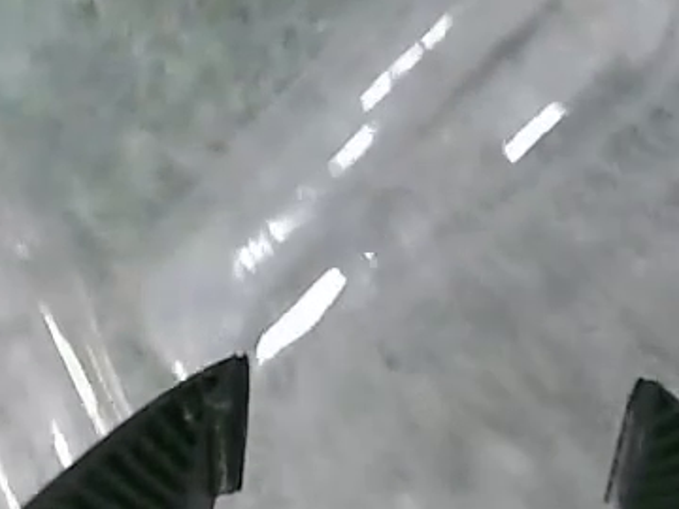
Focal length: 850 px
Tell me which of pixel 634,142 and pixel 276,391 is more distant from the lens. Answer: pixel 276,391
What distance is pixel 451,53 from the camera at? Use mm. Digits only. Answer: 156
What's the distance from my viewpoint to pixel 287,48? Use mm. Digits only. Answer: 158
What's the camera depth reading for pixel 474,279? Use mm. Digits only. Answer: 172
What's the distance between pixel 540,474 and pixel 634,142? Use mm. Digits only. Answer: 75
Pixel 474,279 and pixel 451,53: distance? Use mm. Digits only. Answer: 45
